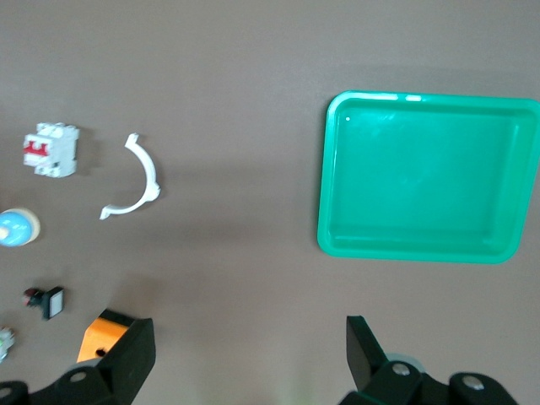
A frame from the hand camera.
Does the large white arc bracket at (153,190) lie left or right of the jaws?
left

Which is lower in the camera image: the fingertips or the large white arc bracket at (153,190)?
the fingertips

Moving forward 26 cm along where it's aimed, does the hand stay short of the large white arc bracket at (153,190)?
yep

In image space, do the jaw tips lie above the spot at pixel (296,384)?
yep

